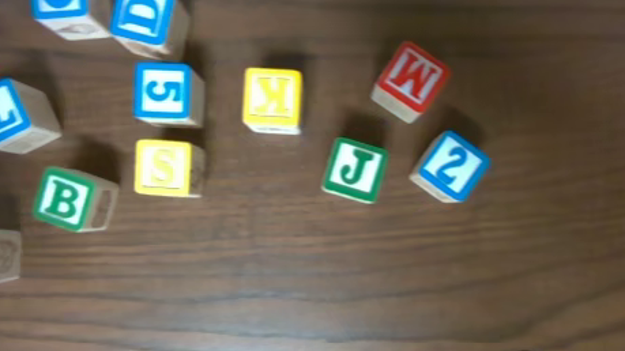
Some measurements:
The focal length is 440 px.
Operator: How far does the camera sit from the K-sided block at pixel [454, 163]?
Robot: About 242 millimeters.
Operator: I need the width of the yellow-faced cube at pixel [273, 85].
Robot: About 31 millimeters.
